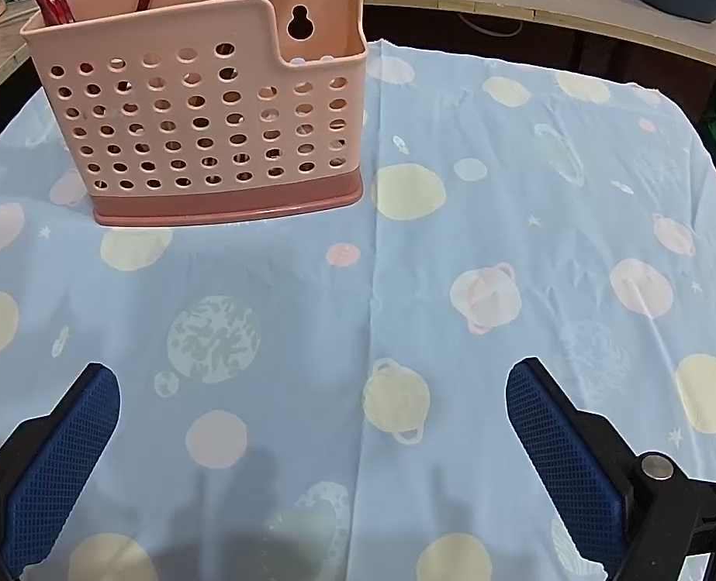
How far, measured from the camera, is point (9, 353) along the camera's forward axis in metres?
0.230

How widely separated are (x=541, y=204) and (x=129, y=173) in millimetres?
267

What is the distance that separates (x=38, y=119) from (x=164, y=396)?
31.6 cm

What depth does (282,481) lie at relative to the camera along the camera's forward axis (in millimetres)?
207

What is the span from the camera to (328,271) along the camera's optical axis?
0.894 feet

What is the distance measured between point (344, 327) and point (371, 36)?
1.394 ft

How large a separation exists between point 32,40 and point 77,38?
0.028 m

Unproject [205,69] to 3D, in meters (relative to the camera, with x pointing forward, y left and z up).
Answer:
(0.209, 0.074, 0.108)

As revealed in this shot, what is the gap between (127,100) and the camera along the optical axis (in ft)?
0.708

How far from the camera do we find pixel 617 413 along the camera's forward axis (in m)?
0.224

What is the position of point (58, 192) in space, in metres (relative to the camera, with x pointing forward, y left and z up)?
(0.300, 0.220, 0.068)

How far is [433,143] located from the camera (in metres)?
0.341

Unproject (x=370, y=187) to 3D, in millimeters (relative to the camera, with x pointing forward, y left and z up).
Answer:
(314, -9, 68)

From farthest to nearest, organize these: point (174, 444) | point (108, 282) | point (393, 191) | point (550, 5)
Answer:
1. point (550, 5)
2. point (393, 191)
3. point (108, 282)
4. point (174, 444)

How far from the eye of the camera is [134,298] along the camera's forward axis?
257 millimetres

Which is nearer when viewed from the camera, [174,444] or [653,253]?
[174,444]

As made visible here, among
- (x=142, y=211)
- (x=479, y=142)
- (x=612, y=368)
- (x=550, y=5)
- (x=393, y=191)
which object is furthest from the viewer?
(x=550, y=5)

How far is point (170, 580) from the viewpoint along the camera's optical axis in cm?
17.6

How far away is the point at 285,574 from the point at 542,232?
0.245 meters

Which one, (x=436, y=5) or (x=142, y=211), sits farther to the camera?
(x=436, y=5)

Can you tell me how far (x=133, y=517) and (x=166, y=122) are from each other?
20.4 centimetres

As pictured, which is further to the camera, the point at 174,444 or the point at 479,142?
the point at 479,142

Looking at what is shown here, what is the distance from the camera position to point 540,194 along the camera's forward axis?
314mm
